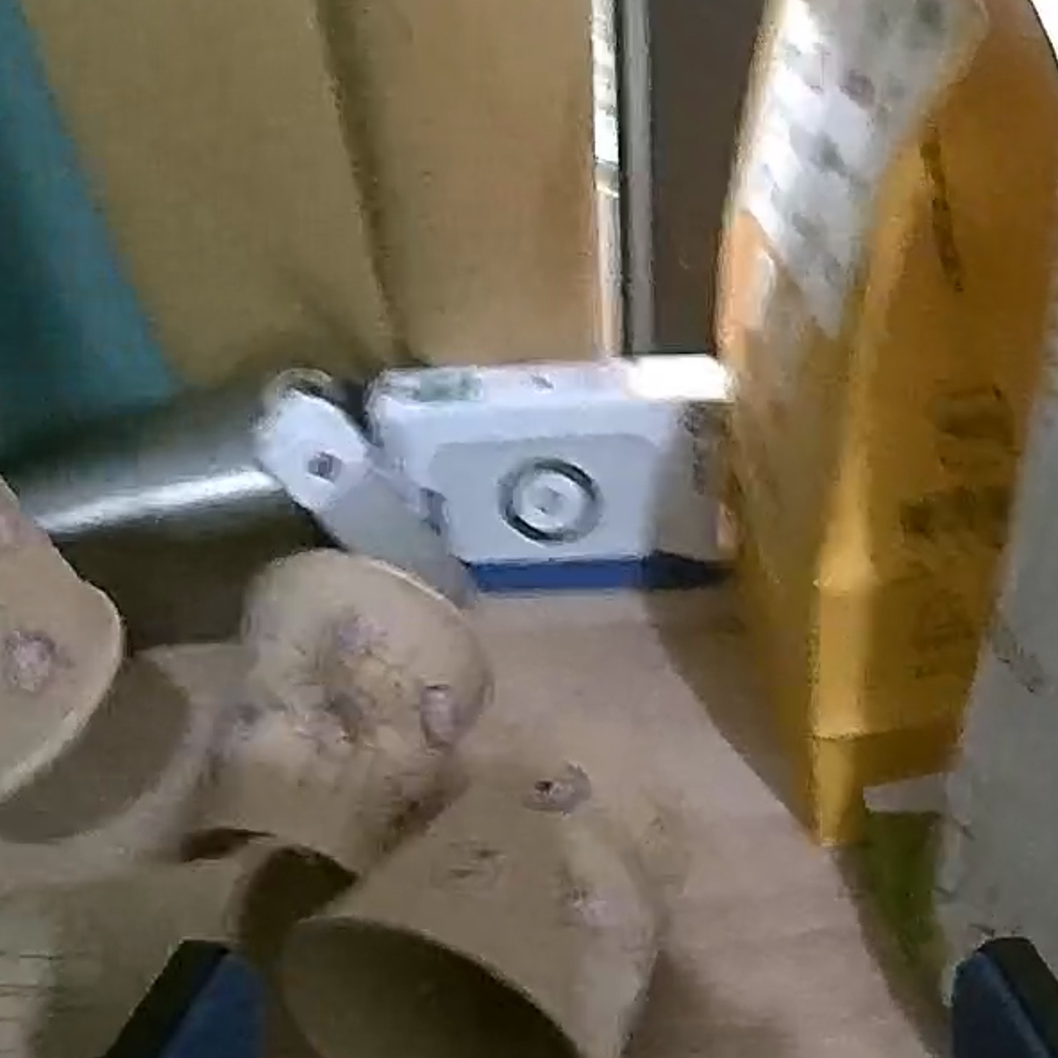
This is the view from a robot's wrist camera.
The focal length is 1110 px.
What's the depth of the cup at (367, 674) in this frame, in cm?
25.9 cm.
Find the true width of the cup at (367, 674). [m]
0.055 m.
